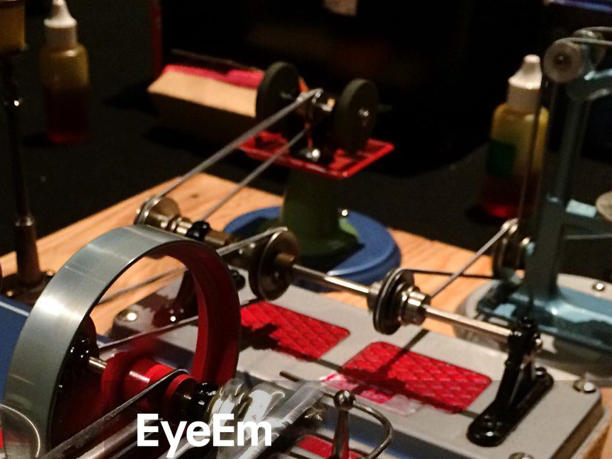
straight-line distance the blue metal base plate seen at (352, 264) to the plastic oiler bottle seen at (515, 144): 3.8 inches
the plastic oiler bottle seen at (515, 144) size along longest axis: 2.8 inches
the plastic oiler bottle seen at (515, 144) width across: 0.9 inches
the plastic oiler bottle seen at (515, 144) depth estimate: 25.5 inches
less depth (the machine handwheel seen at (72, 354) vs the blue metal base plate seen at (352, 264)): The machine handwheel
